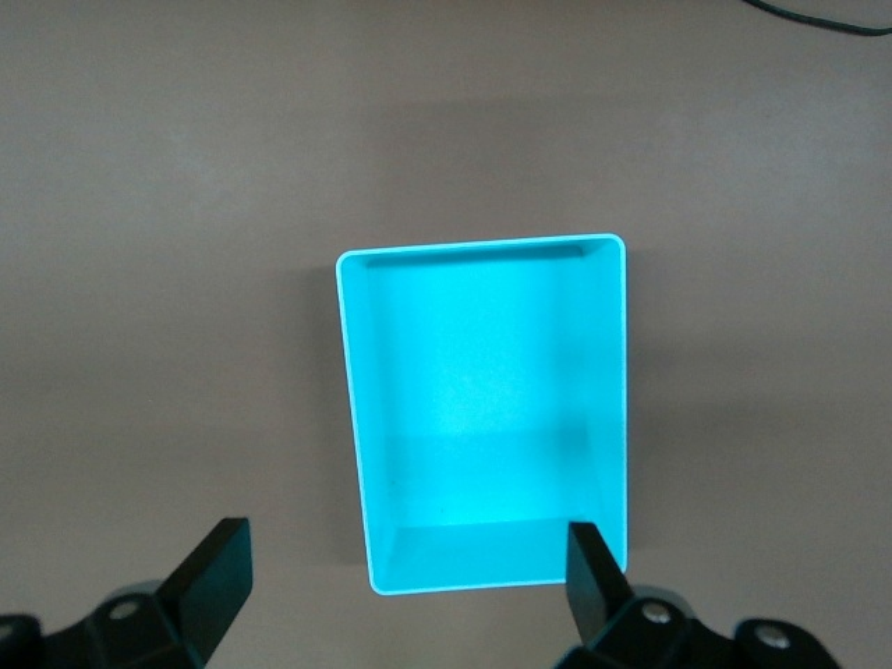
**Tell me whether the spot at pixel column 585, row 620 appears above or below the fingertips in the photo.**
Below.

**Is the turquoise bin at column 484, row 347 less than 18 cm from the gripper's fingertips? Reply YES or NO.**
NO.

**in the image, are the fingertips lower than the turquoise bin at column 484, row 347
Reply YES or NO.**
YES.

